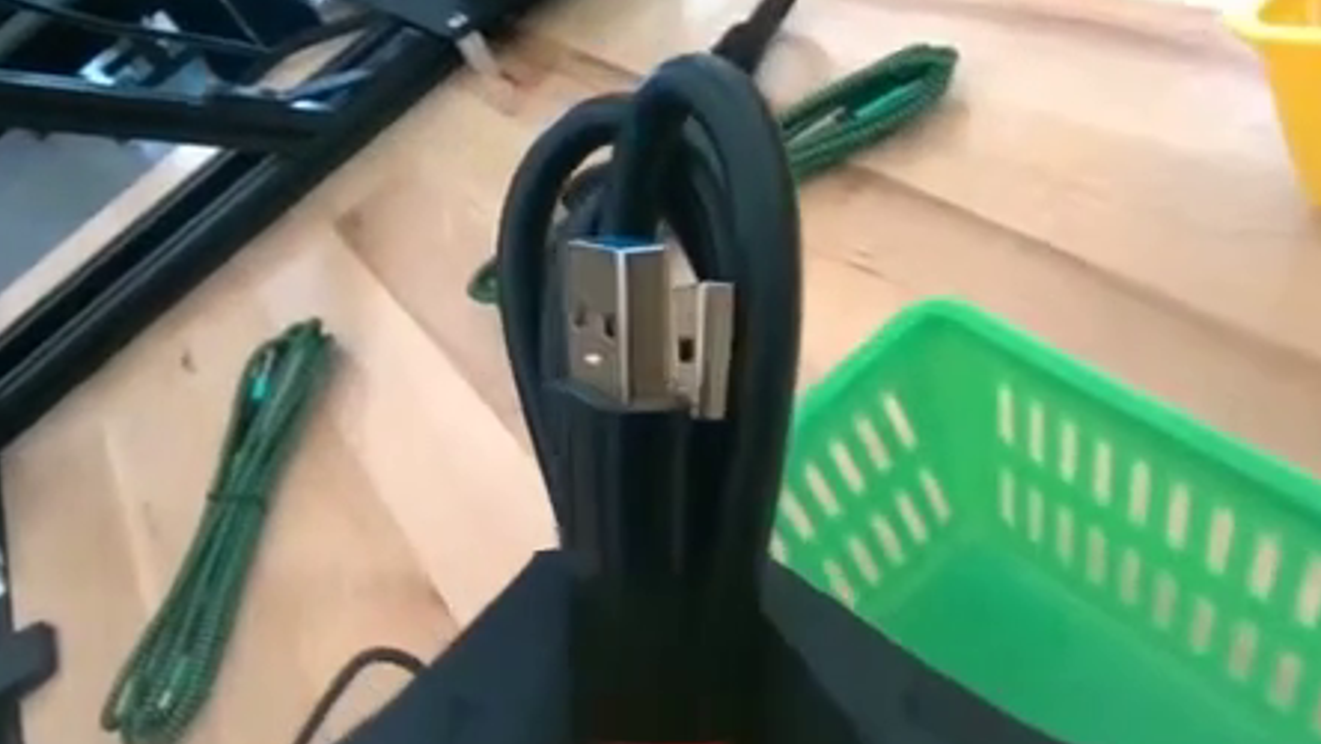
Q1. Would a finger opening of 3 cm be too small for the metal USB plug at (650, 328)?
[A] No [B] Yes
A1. [A]

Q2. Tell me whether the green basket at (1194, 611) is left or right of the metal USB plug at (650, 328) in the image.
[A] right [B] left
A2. [A]

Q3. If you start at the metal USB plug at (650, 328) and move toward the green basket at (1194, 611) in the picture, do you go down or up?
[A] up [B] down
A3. [B]

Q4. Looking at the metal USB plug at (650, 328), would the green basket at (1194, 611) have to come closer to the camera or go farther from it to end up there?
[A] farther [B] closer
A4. [B]

